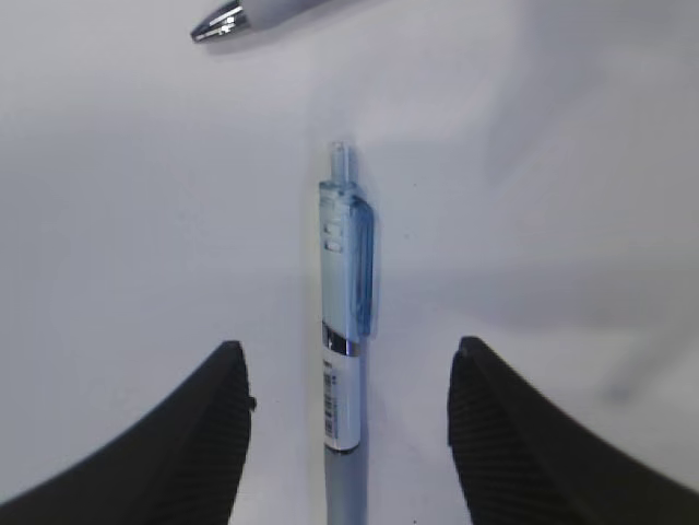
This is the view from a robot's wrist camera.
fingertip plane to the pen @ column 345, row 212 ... 1.6 in
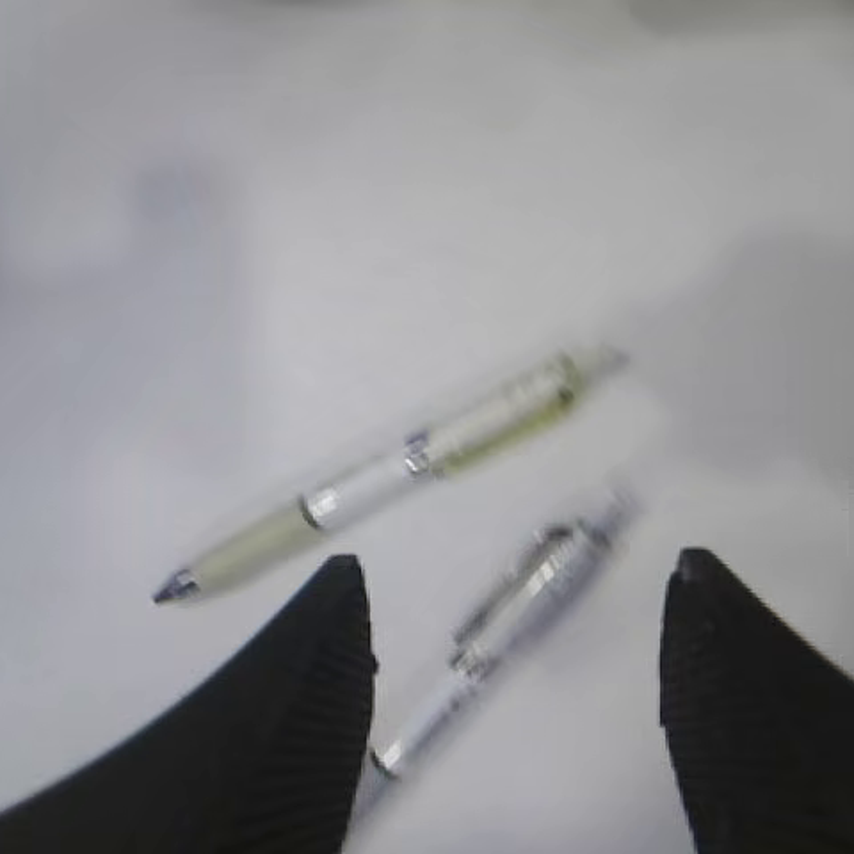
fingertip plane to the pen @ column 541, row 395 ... 4.5 in
